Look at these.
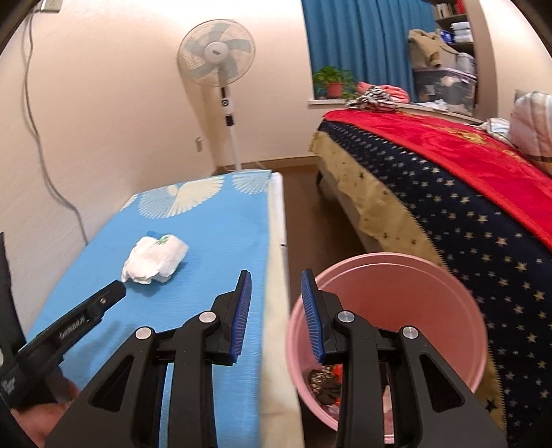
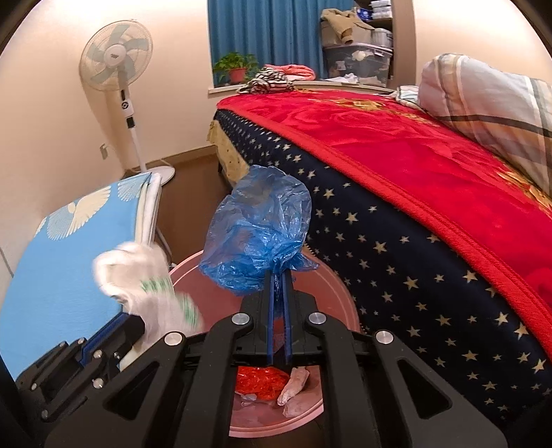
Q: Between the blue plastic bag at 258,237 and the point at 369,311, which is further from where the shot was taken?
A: That's the point at 369,311.
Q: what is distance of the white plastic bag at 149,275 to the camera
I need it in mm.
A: Estimated at 159 millimeters.
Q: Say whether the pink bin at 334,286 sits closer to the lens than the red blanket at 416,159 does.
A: no
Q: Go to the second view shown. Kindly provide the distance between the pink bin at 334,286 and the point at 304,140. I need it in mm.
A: roughly 192 millimeters
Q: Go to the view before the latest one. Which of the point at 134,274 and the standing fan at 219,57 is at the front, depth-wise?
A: The closer one is the point at 134,274.
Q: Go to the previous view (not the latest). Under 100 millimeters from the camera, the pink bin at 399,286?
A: no
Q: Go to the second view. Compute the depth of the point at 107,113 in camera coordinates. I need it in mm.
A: Somewhere near 975 millimeters.
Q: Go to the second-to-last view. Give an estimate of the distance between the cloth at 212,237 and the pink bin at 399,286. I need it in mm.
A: My estimate is 314 millimeters.
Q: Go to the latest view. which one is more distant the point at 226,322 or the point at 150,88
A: The point at 150,88.
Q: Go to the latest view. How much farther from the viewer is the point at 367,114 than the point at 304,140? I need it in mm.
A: Depth difference is 97 millimeters.
